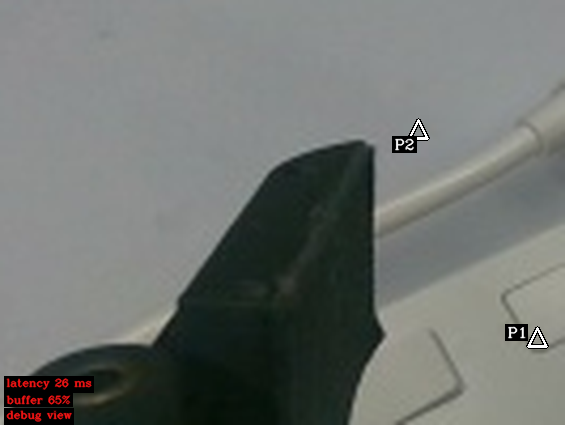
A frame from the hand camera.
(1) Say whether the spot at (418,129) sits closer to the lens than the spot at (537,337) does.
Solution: No
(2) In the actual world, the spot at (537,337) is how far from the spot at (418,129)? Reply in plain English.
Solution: I'd say 77 mm.
